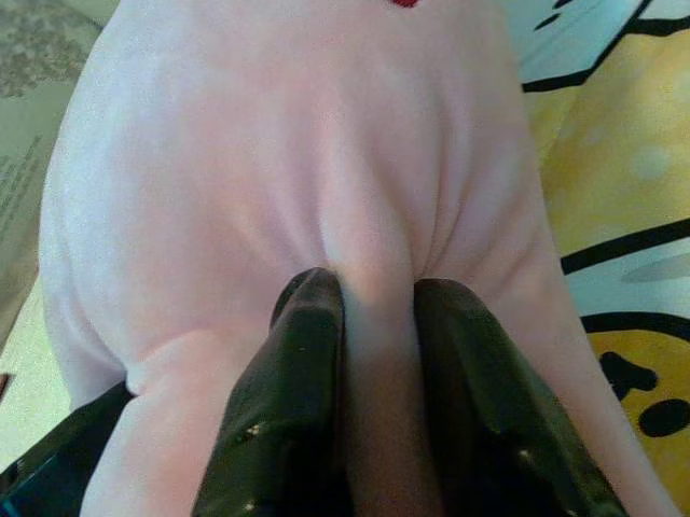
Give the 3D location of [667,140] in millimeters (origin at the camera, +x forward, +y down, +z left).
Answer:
(145, -38, -107)

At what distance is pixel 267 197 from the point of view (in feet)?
0.350

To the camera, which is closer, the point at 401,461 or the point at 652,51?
the point at 401,461

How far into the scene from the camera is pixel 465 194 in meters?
0.111

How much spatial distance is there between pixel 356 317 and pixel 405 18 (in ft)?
0.264

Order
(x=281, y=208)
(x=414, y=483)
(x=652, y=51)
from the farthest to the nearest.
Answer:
(x=652, y=51)
(x=281, y=208)
(x=414, y=483)

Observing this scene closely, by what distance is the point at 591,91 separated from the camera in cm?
17.8

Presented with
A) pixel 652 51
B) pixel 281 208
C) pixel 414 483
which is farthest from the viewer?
pixel 652 51

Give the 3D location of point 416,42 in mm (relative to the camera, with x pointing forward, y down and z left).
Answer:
(110, -54, -18)

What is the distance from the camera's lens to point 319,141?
0.103 meters

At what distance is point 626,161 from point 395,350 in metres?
0.123

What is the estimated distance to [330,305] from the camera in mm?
76

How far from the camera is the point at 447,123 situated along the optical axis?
0.351 feet

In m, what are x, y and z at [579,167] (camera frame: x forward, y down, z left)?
(0.162, -0.032, -0.087)

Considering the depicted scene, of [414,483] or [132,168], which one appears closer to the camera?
[414,483]

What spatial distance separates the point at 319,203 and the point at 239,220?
0.90 inches

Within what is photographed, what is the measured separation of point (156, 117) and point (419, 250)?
0.266 feet

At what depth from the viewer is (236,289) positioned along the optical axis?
0.109 meters

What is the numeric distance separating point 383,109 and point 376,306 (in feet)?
0.160

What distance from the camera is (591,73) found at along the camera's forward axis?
0.183 m

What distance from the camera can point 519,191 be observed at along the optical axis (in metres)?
0.125

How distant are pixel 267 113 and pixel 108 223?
0.054 metres
